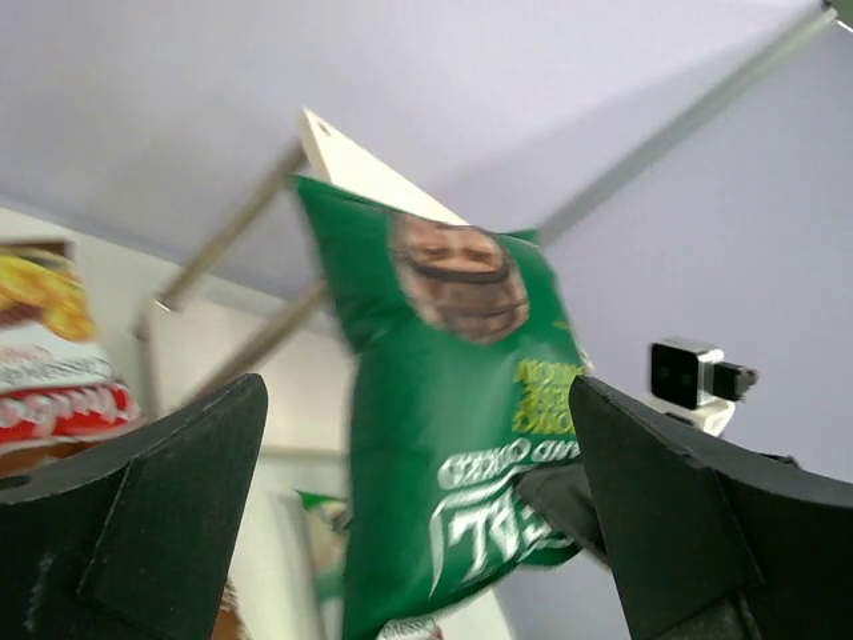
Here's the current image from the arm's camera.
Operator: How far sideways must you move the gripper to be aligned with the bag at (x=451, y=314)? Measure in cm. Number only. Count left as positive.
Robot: -1.3
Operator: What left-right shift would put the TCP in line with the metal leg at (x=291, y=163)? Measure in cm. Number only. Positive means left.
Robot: 13.2
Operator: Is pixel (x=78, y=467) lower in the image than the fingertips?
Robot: yes
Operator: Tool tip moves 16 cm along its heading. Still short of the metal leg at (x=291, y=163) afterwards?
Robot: yes
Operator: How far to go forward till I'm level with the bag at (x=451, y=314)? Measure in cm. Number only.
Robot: 10.1
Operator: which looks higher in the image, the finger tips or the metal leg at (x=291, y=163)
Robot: the metal leg at (x=291, y=163)
